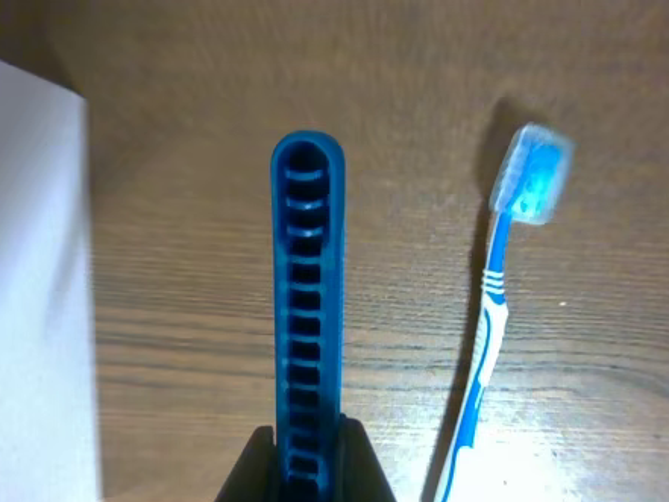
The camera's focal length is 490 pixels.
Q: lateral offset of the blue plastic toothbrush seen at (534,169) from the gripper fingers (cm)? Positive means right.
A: +10
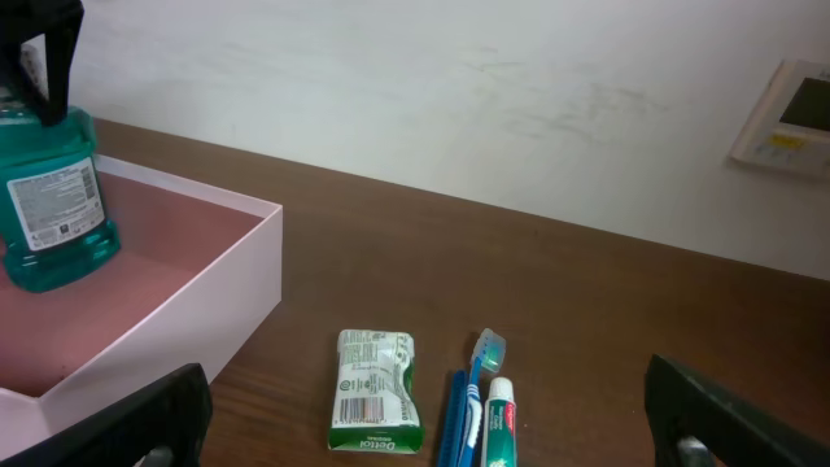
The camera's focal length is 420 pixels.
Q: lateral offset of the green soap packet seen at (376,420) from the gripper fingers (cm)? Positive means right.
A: -2
